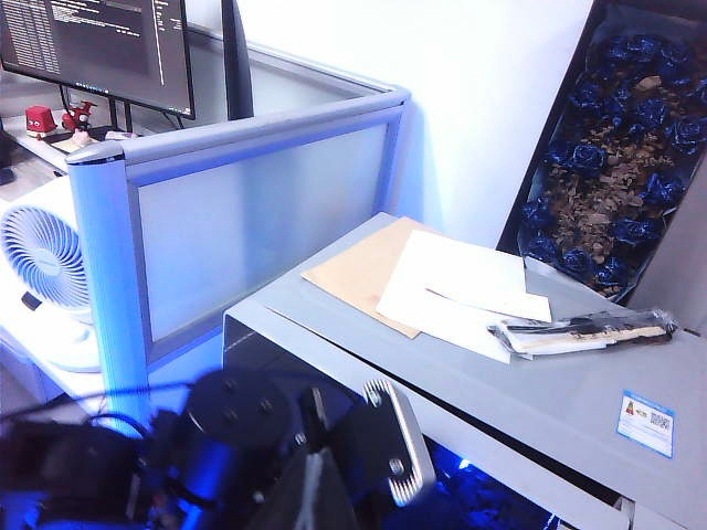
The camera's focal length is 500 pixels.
Q: Please report the distance between the lens and the spot at (336, 358). Report lengths in centimetres. Roughly is fine.
A: 45
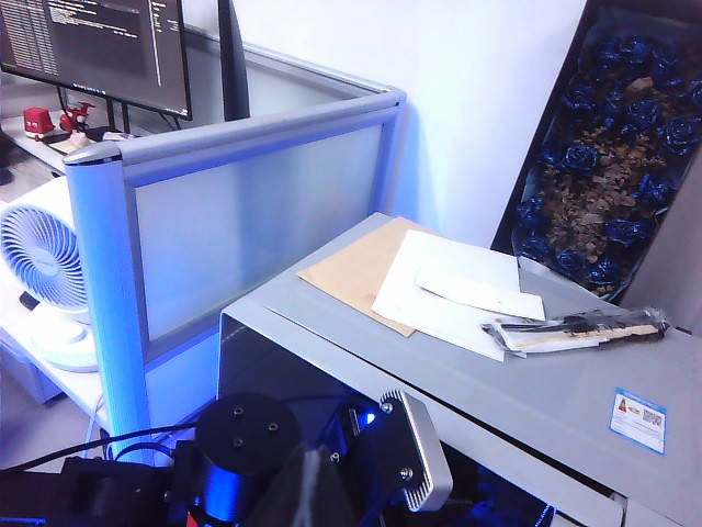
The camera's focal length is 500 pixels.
Q: Please report the distance between the lens and the spot at (543, 337). Report lengths in centimetres. Roughly is fine.
A: 51
